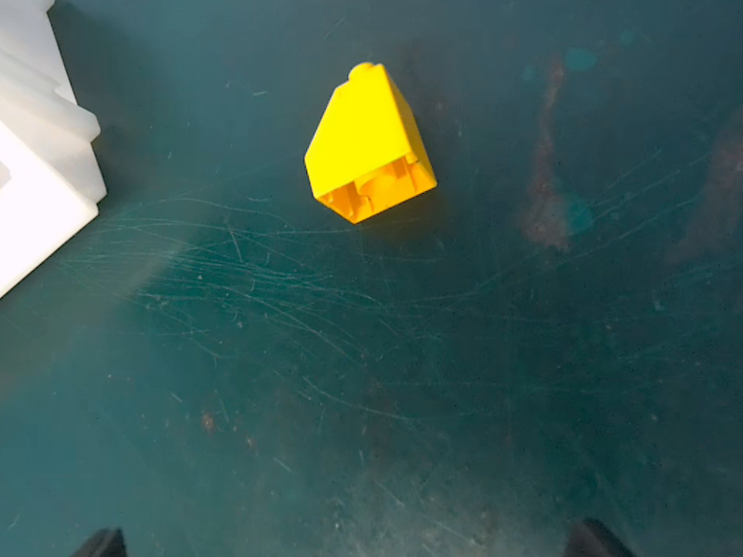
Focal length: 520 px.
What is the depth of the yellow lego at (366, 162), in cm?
16.2
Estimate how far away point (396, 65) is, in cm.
18.6
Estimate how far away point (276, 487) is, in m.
0.18
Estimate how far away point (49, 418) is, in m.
0.23
